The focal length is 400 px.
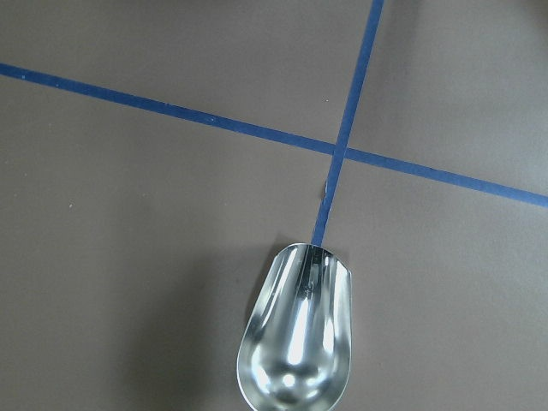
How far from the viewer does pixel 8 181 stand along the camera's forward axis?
1.154 feet

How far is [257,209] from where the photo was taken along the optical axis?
1.179 ft

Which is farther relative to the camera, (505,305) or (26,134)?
(505,305)

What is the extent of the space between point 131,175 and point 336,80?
0.661 feet

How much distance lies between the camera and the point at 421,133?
1.174 feet

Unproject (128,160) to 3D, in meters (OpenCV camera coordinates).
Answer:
(-0.130, -0.039, 0.353)

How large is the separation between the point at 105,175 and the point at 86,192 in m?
0.023

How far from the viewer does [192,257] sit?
36.1 centimetres

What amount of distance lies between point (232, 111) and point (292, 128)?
5.5cm

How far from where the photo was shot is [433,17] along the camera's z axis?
1.152ft

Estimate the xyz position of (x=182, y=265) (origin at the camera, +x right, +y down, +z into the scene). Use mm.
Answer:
(-84, 56, 361)

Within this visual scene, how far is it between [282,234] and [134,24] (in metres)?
0.226

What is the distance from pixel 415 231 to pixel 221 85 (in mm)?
220

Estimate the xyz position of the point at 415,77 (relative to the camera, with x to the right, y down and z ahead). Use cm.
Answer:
(12.6, -11.3, 35.4)

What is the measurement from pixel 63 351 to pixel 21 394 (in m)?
0.058

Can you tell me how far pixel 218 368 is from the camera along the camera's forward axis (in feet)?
1.211

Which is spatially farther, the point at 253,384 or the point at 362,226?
the point at 362,226

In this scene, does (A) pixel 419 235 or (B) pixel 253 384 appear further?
(A) pixel 419 235

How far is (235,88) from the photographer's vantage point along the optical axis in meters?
0.351

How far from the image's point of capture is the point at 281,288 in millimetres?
346

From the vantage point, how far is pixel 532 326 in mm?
374
